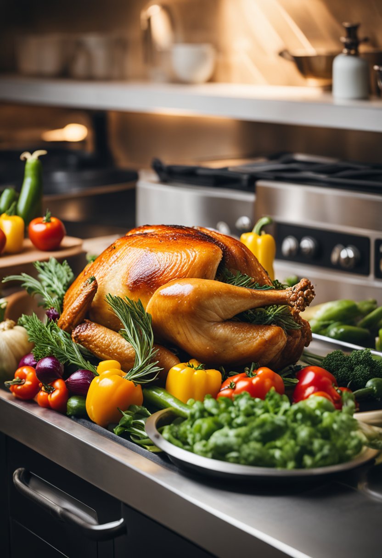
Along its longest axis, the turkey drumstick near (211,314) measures 0.2 meters.
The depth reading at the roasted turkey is 1.6 meters.
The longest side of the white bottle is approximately 0.2 meters.
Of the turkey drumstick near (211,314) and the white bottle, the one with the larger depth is the white bottle.
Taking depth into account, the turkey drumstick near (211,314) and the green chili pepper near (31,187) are 0.8 meters apart.
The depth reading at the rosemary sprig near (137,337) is 1.6 meters.
